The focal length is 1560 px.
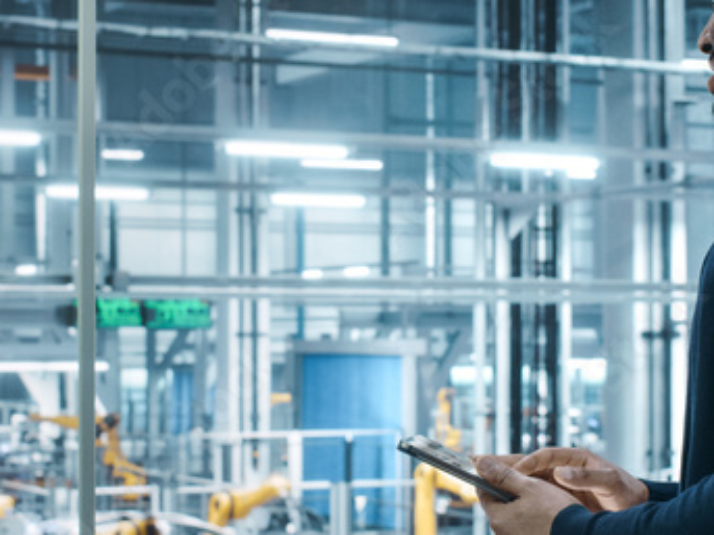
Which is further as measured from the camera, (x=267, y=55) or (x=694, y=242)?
(x=694, y=242)

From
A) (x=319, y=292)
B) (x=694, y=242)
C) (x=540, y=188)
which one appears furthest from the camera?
(x=694, y=242)

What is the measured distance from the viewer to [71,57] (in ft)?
47.4

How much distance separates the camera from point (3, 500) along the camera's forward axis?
27.2ft

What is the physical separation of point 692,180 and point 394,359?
4.80 meters

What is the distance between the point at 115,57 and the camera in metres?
18.8

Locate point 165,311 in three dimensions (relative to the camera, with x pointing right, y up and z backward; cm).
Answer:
(-104, -24, -847)

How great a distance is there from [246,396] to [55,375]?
172cm

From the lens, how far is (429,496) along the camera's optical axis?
31.5ft

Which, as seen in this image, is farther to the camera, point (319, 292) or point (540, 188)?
point (540, 188)

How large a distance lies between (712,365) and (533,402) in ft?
27.0

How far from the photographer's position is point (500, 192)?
1041cm

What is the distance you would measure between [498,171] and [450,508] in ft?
11.7

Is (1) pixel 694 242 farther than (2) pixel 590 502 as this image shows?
Yes

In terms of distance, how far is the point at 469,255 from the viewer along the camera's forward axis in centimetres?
2167

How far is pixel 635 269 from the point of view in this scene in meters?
10.4

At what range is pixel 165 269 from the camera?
2072 centimetres

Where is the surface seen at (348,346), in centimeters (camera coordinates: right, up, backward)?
(-7, -72, -1418)

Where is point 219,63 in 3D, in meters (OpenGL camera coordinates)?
(-1.22, 1.81, -14.02)

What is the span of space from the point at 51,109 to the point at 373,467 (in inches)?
187

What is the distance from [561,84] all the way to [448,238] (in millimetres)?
8244

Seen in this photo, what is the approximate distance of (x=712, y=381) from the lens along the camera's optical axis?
4.56 feet

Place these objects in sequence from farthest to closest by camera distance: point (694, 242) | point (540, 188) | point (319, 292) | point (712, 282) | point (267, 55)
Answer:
1. point (694, 242)
2. point (267, 55)
3. point (540, 188)
4. point (319, 292)
5. point (712, 282)
